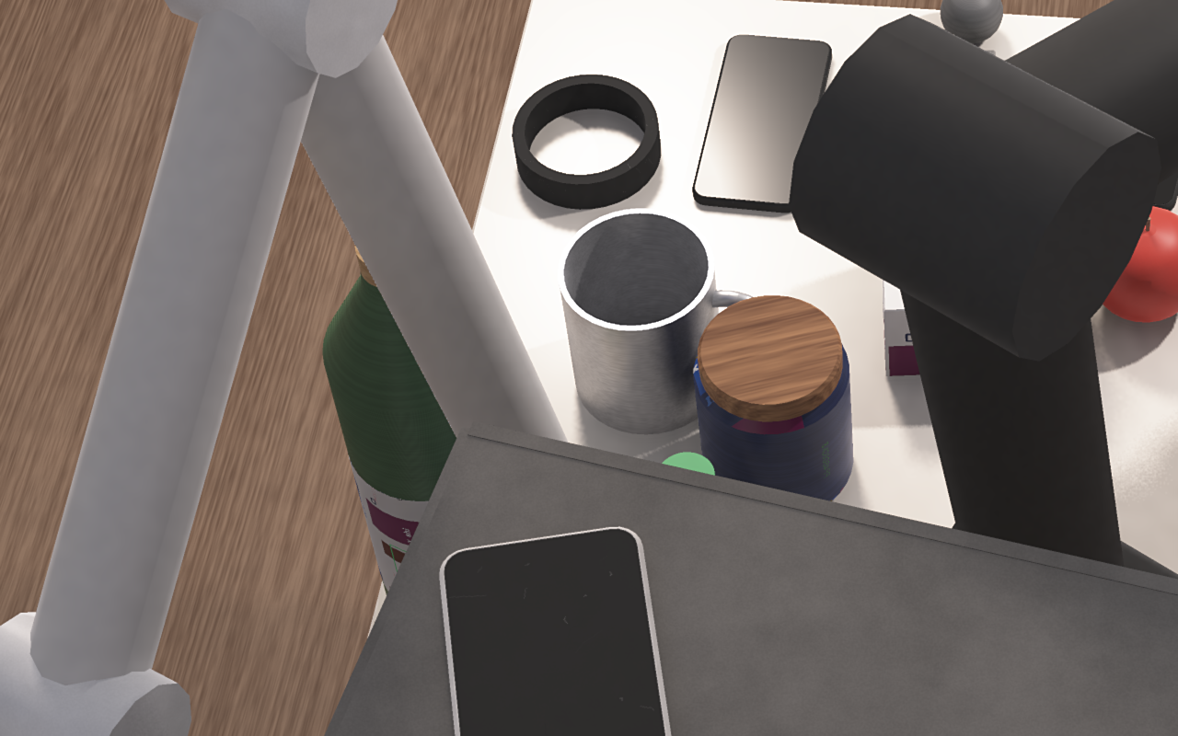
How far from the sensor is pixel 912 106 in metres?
1.15

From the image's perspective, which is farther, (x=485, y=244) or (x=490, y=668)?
(x=485, y=244)

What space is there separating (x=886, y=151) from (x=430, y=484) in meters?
0.48

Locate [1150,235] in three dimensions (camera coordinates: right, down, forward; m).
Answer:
(0.324, -0.076, 1.758)

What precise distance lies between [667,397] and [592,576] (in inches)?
25.51

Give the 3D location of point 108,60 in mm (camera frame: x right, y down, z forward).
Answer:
(-473, -303, 3001)

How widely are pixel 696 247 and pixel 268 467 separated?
99.7 centimetres

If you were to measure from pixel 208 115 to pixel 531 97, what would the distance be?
83.6cm

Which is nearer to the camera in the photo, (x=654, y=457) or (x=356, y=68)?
(x=356, y=68)

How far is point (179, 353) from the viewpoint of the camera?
110.8cm

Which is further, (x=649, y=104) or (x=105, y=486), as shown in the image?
(x=649, y=104)

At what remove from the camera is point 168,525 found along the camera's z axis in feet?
3.69

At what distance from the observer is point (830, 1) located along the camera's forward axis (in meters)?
2.96

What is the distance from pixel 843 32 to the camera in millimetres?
1964

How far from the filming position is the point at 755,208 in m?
1.88

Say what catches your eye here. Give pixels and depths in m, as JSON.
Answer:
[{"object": "jar", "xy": [776, 396], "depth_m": 1.656}, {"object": "phone", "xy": [759, 120], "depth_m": 1.914}]

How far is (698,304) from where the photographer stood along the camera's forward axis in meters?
1.72

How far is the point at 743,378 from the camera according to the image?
1665mm
